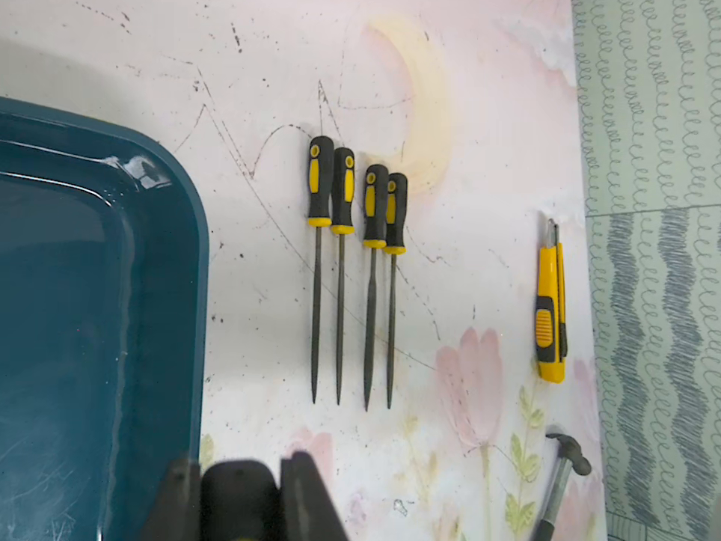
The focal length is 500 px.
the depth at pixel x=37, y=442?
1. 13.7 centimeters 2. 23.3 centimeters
2.
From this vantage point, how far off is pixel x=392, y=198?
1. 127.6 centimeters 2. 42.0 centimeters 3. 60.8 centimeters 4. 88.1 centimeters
2.
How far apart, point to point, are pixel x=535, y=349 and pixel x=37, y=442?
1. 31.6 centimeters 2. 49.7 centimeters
2.
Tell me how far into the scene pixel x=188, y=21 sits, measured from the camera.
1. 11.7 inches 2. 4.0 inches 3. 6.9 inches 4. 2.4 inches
1.
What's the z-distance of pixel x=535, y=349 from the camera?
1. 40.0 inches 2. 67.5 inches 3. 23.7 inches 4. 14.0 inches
3.
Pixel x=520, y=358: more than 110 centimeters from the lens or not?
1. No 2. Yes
1.
